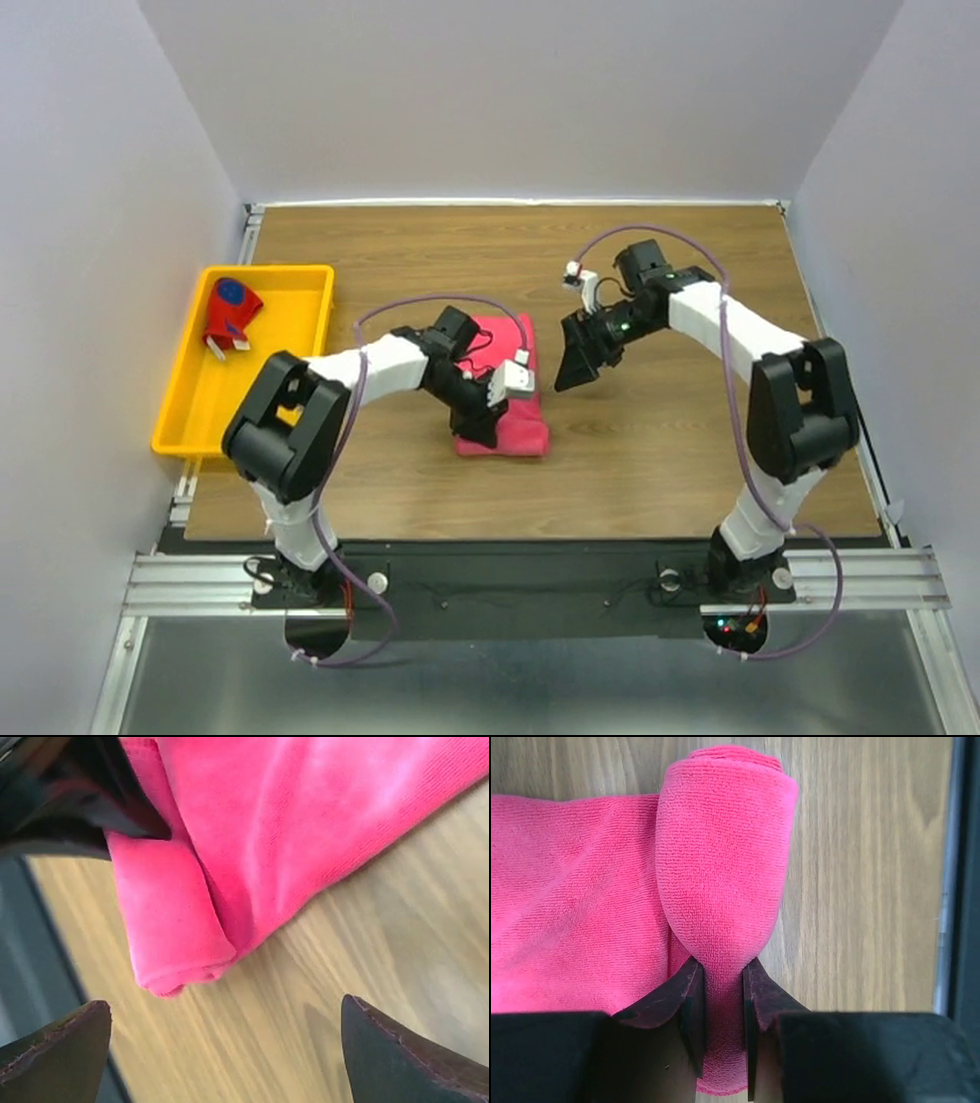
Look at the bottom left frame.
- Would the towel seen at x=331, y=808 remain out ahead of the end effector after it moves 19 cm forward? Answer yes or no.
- No
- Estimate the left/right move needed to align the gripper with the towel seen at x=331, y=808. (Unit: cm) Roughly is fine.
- About 5 cm right.
